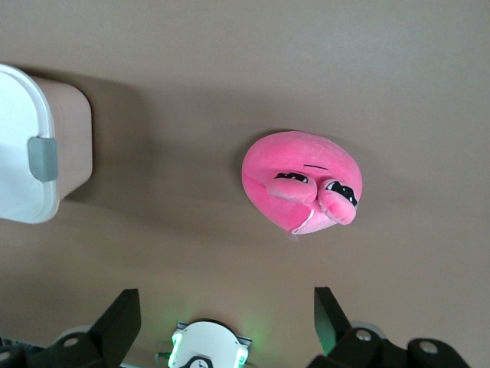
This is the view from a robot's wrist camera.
(1) If the lid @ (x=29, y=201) had to be moved to sit on the centre marker, should it go left or right?
Solution: right
(2) If a vertical line through the gripper splits the frame and I delete the piece holding the lid, is it the left or right piece that gets deleted?
Solution: left
